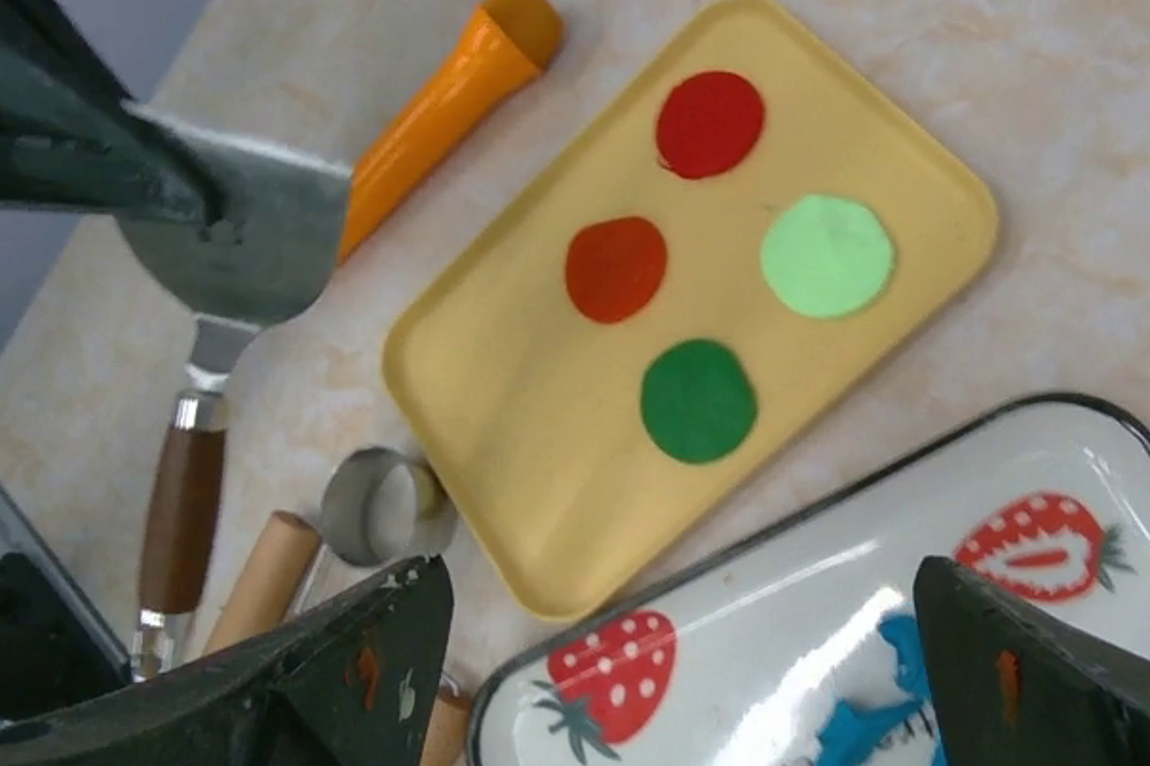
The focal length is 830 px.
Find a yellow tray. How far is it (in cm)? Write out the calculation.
Position in the image: (510, 377)
Opposite edges: (464, 517), (883, 98)
Size in pixels = sqrt((883 - 464)**2 + (517 - 98)**2) = 593 px
Physical size ~ 30.9 cm
Depth = focal length * physical size / size in pixels = 830 * 30.9 / 593 = 43.2 cm
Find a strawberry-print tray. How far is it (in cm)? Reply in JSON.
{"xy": [645, 744], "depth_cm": 39.9}
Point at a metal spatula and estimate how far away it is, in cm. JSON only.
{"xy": [246, 265], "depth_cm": 30.6}
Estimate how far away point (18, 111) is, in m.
0.266
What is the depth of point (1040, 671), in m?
0.096
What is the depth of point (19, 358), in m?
0.649
